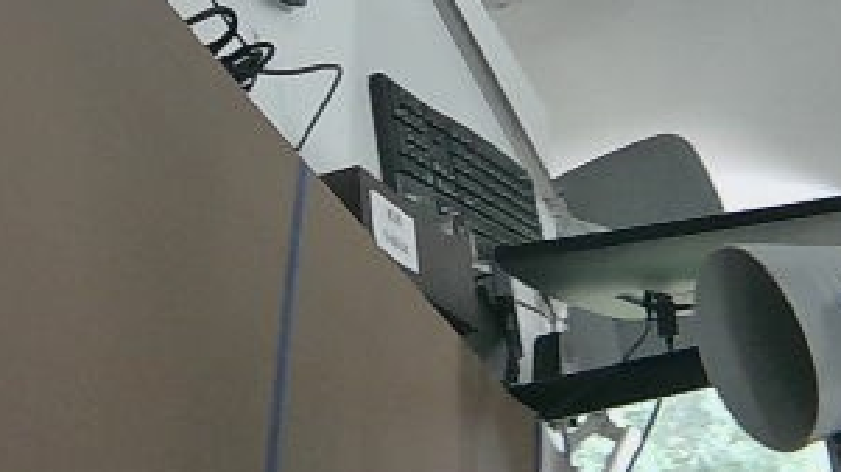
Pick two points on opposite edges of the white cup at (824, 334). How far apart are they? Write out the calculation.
Real size ≈ 7.9 cm
Opposite edges: (824, 247), (824, 437)
Size in the image = 437 - 247 = 190 px
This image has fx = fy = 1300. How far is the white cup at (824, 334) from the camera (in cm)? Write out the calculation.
Distance = focal length * real size / size in the image = 1300 * 7.9 / 190 = 54.1 cm
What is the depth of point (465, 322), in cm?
115.5
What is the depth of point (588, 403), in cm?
126.3
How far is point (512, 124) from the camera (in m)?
1.669
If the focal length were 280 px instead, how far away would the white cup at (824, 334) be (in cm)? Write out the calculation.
Distance = focal length * real size / size in the image = 280 * 7.9 / 190 = 11.6 cm
